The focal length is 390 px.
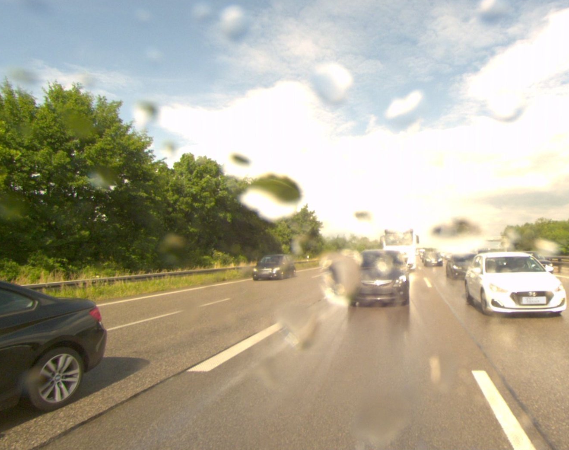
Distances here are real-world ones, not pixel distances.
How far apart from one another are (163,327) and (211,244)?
82.5ft

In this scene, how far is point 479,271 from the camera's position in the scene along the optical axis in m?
9.29

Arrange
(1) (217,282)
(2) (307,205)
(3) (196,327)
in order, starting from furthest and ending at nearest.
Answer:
(2) (307,205) → (1) (217,282) → (3) (196,327)

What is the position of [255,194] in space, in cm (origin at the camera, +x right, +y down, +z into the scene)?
(-230, -282, 3984)

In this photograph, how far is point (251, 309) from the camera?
40.4 ft

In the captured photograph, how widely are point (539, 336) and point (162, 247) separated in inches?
945

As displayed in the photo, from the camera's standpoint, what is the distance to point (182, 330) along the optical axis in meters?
9.62

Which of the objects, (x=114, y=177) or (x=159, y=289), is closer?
(x=159, y=289)

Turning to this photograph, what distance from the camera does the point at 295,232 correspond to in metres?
59.8

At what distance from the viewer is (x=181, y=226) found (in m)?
30.4

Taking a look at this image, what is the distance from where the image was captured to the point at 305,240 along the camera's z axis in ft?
192

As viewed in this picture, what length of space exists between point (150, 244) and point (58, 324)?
78.0ft

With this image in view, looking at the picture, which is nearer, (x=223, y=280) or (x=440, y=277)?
(x=440, y=277)

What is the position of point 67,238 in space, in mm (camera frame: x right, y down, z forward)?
(-9884, 801, 21806)

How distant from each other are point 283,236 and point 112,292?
37.7 m

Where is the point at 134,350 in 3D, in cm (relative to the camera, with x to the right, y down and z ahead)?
(-258, 229, 777)

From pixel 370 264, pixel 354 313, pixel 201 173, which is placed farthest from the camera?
pixel 201 173

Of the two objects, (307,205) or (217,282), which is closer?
(217,282)

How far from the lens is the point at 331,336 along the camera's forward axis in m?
7.75

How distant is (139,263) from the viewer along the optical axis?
24.7m

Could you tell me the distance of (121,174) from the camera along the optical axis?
75.1 feet

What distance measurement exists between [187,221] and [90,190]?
1507 cm

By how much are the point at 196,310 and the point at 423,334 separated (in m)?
7.59
